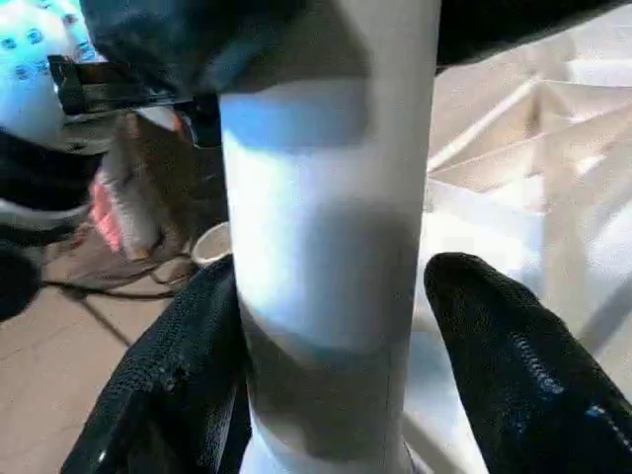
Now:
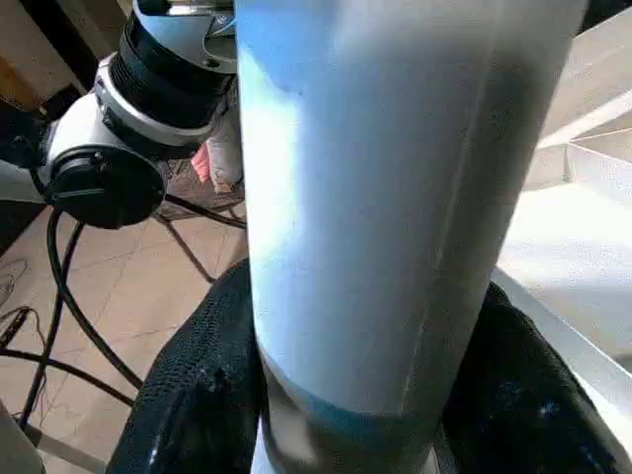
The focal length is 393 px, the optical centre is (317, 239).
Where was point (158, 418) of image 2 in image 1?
on the gripper
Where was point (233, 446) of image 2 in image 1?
on the gripper
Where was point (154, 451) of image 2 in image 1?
on the gripper
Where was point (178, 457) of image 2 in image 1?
on the gripper
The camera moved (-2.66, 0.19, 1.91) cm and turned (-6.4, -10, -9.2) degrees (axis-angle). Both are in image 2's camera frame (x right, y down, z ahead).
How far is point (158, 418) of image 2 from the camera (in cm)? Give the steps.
Same point in image 1: it moves with the camera, so can't triangulate
Depth by eye ~ 5.6 cm
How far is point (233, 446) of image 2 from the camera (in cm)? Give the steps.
Same point in image 1: it moves with the camera, so can't triangulate
Depth by eye ~ 6.6 cm
